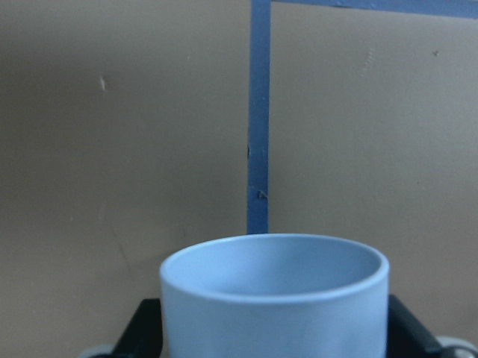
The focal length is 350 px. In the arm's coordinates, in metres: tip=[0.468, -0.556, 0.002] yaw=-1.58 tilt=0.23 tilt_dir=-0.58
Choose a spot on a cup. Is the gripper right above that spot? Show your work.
Cup: at (261, 298)
Going straight down, the gripper lands at: (266, 304)
Offset right in the picture: about -0.011 m
Offset up in the picture: about 0.017 m
Picture right, in the arm's axes = (cos(yaw), sin(yaw)) = (cos(-1.58), sin(-1.58)) = (-0.009, -1.000)
Picture up, in the arm's axes = (-sin(yaw), cos(yaw)) = (1.000, -0.009)
Move = offset right * picture right + offset up * picture up = -0.011 * (-0.009, -1.000) + 0.017 * (1.000, -0.009) = (0.017, 0.011) m
New position = tip + move = (0.468, -0.556) + (0.017, 0.011) = (0.485, -0.545) m
Length of the move = sqrt(0.017^2 + 0.011^2) = 0.02025 m
Lined up (within 0.02 m)? 0.02025 >= 0.02, so no
